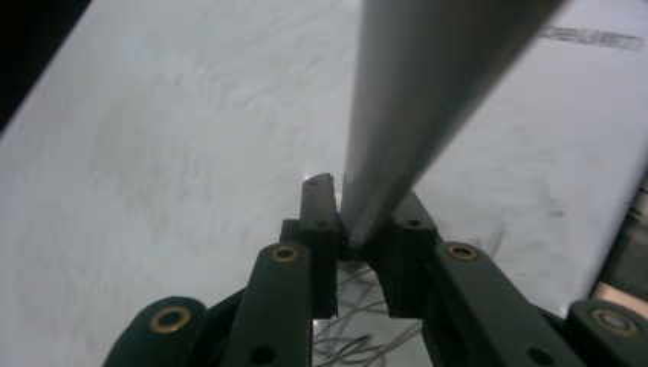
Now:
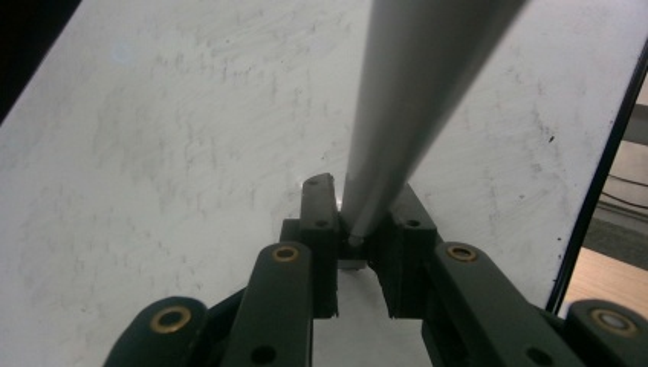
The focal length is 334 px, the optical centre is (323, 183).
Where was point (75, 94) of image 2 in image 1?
[77, 106]
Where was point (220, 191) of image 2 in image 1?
[214, 227]
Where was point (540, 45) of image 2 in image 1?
[554, 101]
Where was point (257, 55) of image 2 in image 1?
[258, 84]
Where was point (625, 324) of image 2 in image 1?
on the gripper
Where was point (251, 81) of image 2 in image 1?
[250, 111]
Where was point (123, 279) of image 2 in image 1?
[113, 309]
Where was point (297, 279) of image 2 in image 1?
on the gripper
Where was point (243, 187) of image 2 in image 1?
[237, 225]
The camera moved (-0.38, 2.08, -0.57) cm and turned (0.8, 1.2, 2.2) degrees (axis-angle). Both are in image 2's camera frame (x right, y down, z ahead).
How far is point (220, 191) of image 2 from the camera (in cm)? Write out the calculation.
Match in image 1: (214, 227)
Lens distortion: small
With the camera's turn undone = (214, 227) rotated by (-0.8, -1.2, -2.2) degrees = (208, 236)
Parallax in y = 236 − 191 = 45 px
Pixels from centre = 236 − 183 = 53 px
Depth = (focal length × move down − pixels from centre × move ahead) / parallax = (334 × 2.08 − 53 × (-0.57)) / 45 = (694.72 − (-30.21)) / 45 = 724.93 / 45 = 16.1 cm
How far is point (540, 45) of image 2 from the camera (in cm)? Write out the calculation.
Match in image 1: (554, 101)
Lens distortion: small
With the camera's turn undone = (554, 101) rotated by (-0.8, -1.2, -2.2) degrees = (540, 99)
Parallax in y = 99 − 45 = 54 px
Pixels from centre = 99 − 183 = -84 px
Depth = (focal length × move down − pixels from centre × move ahead) / parallax = (334 × 2.08 − (-84) × (-0.57)) / 54 = (694.72 − 47.88) / 54 = 646.84 / 54 = 12.0 cm
